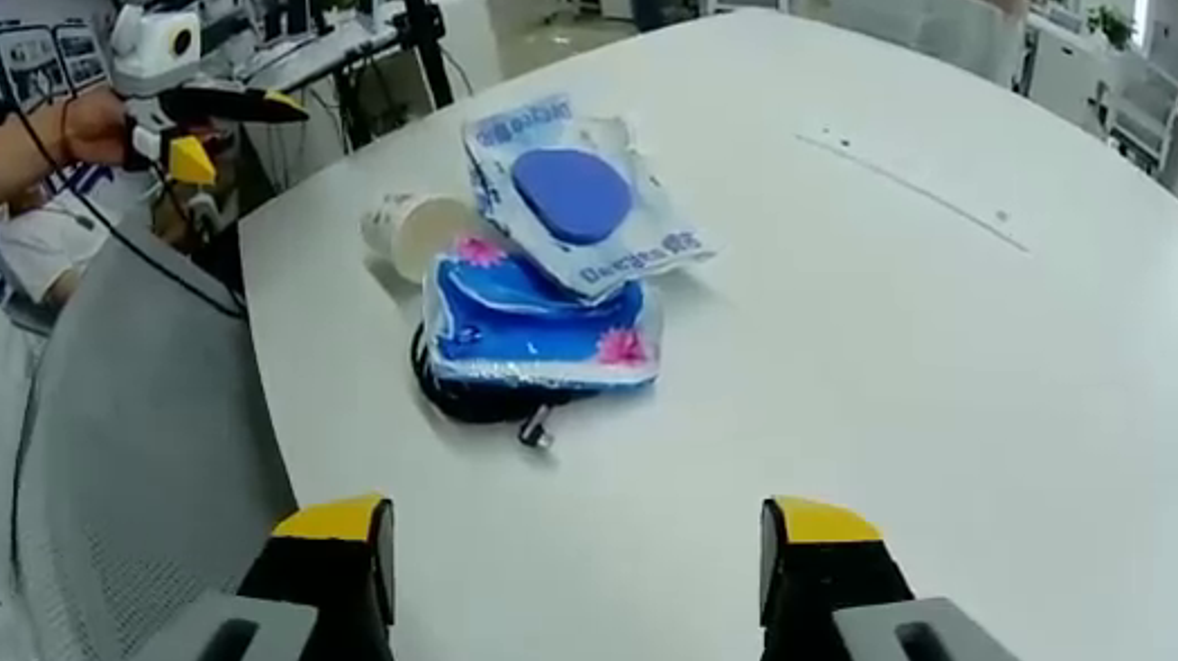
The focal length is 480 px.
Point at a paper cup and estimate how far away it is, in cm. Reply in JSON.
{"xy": [410, 228], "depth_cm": 34.2}
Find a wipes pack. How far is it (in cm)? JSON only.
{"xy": [565, 183], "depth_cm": 35.3}
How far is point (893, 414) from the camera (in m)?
0.226
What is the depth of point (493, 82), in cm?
205.2
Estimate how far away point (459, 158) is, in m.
0.536
